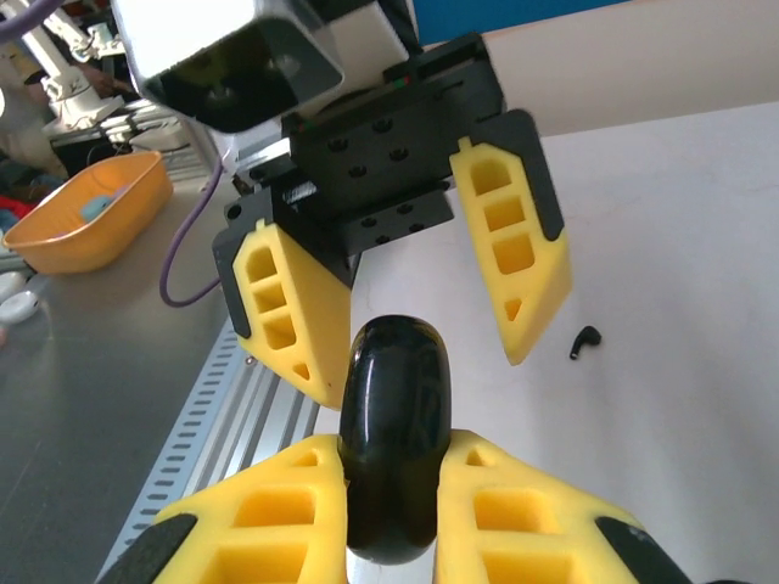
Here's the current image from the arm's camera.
| grip width for the case | 0.7 in |
| the case major axis length | 1.7 in |
| the case depth estimate | 3.2 in |
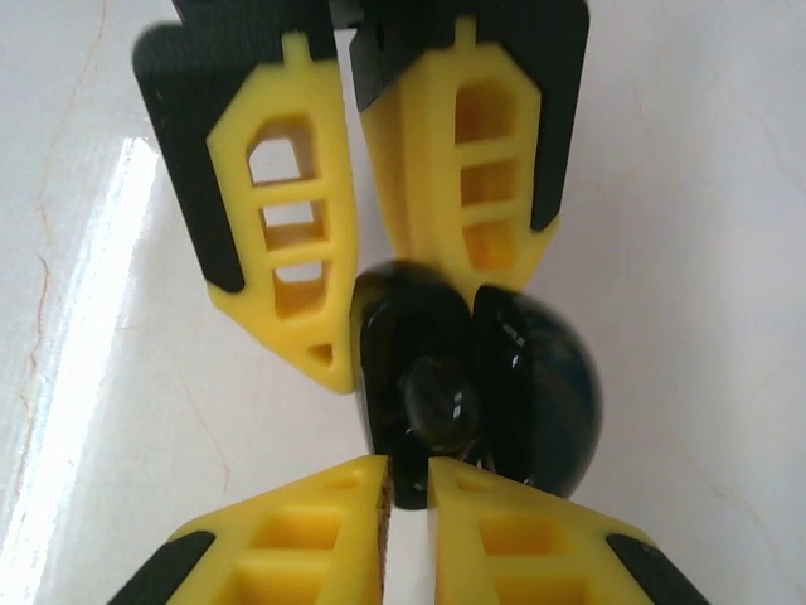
| grip width for the glossy black earbud | 0.5 in |
| the glossy black earbud depth estimate | 3.1 in |
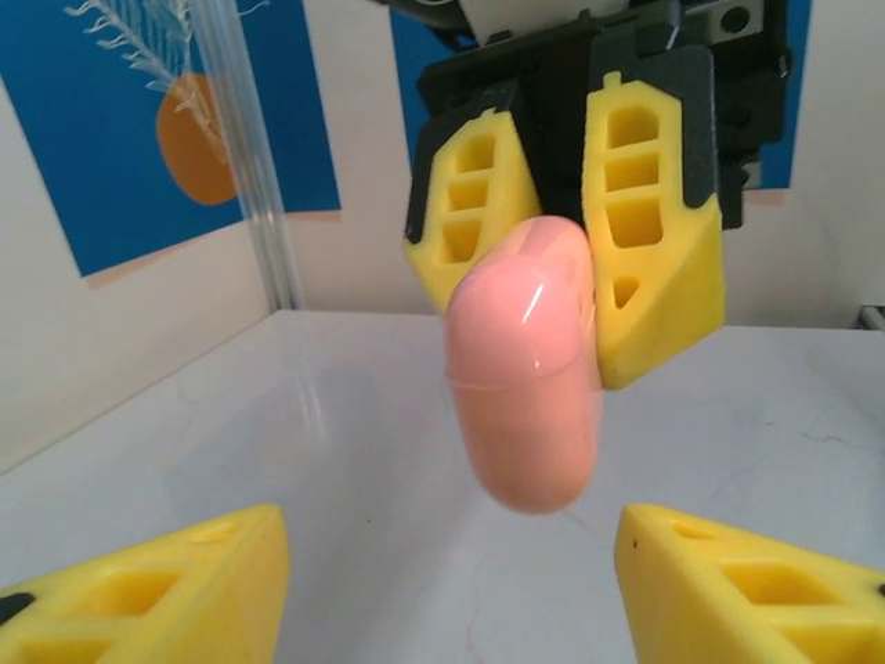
| the charging case depth estimate | 3.0 in |
